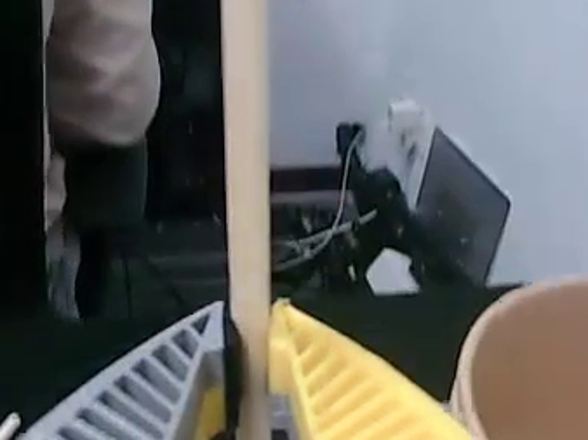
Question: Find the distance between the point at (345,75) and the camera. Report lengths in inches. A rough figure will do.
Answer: 78 inches

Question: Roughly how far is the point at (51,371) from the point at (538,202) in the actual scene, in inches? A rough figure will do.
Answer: 44 inches

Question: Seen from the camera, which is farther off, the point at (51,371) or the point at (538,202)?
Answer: The point at (538,202)

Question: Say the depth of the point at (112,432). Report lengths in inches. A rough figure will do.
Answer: 4 inches

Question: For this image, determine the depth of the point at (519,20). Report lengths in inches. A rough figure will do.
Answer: 54 inches

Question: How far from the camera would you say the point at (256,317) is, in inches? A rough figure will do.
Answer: 5 inches

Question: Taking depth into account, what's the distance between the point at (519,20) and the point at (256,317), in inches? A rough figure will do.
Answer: 53 inches

